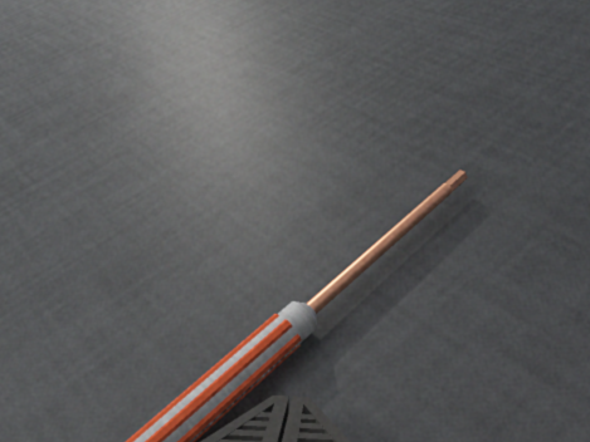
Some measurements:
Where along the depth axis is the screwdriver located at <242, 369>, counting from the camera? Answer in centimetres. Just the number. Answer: 17.6
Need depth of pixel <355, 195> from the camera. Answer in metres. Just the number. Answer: 0.244
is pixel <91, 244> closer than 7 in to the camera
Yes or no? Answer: no
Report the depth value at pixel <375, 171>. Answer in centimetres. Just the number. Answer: 25.3
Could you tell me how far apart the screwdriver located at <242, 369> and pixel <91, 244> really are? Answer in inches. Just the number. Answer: 4.2
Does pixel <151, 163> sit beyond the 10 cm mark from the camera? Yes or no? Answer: yes
